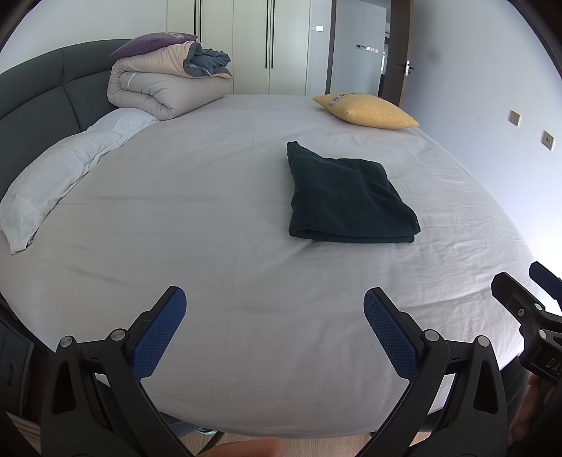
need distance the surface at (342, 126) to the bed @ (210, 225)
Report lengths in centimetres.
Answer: 73.2
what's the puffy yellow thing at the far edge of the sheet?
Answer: It's a yellow pillow or cushion.
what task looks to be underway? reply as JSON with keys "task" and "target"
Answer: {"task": "folding or handling cloth on a bed", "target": "dark folded cloth"}
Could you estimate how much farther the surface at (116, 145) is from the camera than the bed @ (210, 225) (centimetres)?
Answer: 28.2
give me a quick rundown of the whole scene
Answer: A bedroom with a large bed covered in a pale sheet, with a folded dark cloth lying on it. Bedding is piled near the dark padded headboard, and a yellow pillow sits at the far edge. Black robot grippers with blue pads reach in from the bottom and right, with pale cabinets and an open door at the back.
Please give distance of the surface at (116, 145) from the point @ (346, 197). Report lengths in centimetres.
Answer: 87.9
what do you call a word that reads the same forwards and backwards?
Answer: It's called a palindrome.
